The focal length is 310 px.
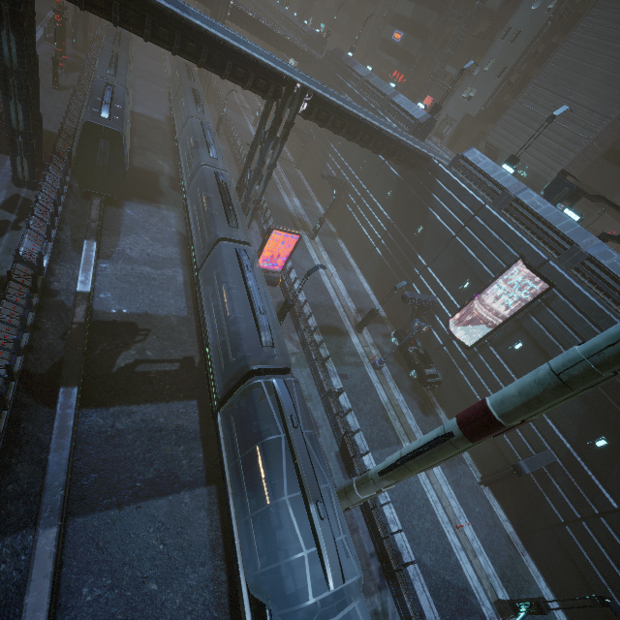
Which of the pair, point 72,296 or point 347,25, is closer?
point 72,296

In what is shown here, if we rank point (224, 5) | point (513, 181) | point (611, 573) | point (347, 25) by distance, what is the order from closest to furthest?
point (611, 573)
point (513, 181)
point (224, 5)
point (347, 25)

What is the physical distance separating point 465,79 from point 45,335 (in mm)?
48864

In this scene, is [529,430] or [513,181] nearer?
[529,430]

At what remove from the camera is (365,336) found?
25328mm

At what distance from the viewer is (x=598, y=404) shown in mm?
16297

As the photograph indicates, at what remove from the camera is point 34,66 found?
55.6ft

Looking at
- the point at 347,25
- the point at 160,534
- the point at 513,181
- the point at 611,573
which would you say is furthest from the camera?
the point at 347,25

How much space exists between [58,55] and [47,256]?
27.1m

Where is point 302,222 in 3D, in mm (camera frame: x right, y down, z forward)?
(-793, -9571, 33844)

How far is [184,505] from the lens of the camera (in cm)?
1311

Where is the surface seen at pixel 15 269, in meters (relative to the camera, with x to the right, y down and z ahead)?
(-13.81, -1.89, 14.56)

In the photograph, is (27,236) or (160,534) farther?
(27,236)

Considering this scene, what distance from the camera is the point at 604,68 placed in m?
25.8

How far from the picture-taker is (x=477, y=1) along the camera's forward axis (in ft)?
115

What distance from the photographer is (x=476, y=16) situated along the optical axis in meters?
35.8

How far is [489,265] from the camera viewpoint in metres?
21.5

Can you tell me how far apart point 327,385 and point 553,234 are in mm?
16569

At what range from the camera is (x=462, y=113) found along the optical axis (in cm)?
3784

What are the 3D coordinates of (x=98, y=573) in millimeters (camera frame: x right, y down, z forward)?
(-7308, 9081, 10703)

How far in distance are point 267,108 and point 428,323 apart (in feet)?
66.1

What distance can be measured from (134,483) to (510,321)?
22.6 metres

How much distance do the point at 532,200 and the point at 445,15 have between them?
1393 inches
